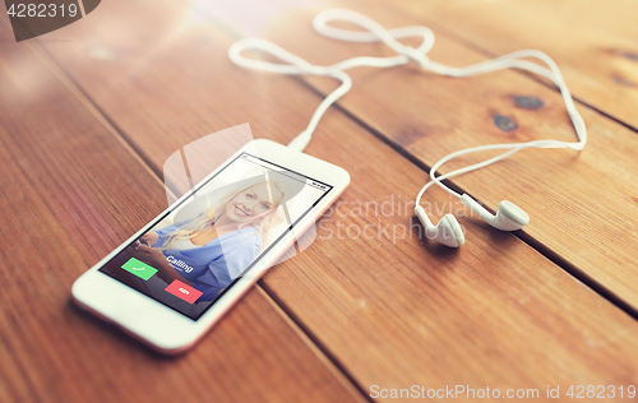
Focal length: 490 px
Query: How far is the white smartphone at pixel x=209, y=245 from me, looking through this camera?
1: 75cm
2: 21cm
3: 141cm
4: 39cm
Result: 2: 21cm
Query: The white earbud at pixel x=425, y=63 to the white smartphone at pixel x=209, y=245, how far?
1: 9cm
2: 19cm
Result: 2: 19cm
